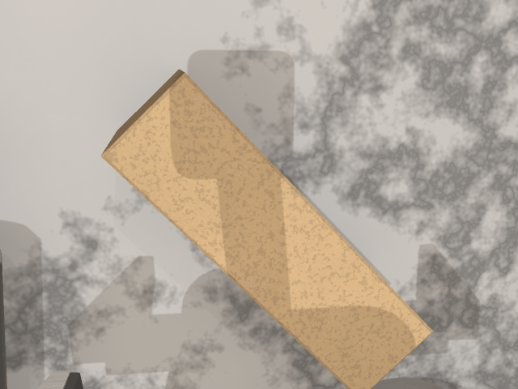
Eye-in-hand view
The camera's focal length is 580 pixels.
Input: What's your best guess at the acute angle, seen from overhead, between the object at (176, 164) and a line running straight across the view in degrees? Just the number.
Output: 47
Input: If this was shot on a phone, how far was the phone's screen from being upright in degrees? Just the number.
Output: 74
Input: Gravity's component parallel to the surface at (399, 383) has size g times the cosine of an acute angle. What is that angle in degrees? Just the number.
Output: 10
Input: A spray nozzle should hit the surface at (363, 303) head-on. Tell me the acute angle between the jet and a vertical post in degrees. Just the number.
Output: 0
